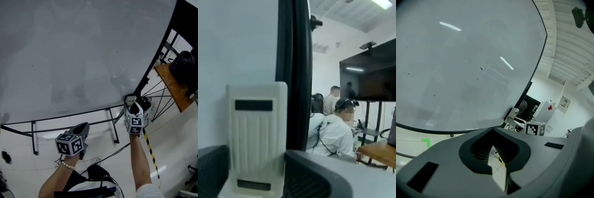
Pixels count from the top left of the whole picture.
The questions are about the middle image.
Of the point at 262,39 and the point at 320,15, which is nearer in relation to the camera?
the point at 262,39

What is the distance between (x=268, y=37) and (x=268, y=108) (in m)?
0.096

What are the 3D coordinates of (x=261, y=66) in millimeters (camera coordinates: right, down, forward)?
(-42, -39, 130)

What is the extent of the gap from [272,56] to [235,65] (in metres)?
0.048

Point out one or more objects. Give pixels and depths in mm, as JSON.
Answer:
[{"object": "eraser", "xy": [257, 133], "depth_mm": 85}]

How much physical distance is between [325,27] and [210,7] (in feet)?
10.732

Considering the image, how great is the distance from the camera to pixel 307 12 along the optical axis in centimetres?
14.5

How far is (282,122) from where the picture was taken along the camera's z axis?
0.299 ft

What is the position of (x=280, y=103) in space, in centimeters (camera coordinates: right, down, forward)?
(-1.2, 0.4, 9.2)

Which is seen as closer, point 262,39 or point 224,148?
point 224,148

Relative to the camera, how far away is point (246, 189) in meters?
0.083

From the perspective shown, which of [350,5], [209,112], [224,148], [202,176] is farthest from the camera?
[350,5]

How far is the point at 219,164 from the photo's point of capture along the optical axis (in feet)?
0.222

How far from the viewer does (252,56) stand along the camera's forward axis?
4.99 inches

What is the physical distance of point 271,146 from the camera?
8.7 centimetres

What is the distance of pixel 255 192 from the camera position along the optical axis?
0.281ft

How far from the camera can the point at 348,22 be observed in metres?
2.597

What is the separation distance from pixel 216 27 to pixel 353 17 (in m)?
3.409
